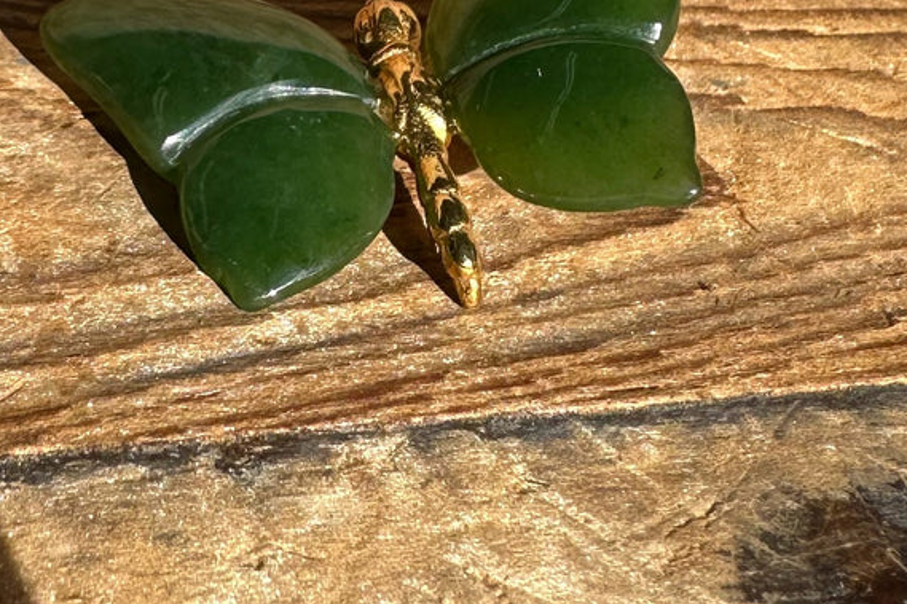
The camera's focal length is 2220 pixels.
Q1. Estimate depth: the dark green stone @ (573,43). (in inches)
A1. About 6.2 inches.

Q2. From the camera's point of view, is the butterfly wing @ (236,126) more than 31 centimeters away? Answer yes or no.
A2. No.

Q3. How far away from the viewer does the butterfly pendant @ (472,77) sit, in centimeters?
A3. About 15.9 centimeters.

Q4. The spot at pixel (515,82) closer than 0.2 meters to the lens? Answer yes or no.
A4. Yes.

